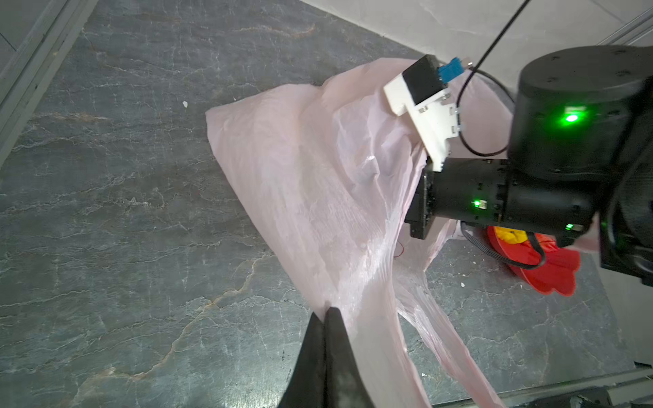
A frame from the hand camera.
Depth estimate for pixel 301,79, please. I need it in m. The depth is 0.440m.
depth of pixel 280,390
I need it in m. The depth is 0.268m.
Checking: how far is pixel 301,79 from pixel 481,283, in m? I'd say 0.497m.
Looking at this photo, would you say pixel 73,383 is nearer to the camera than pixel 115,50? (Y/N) Y
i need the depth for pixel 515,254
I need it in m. About 0.448m.
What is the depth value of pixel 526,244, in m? 0.448m or so.
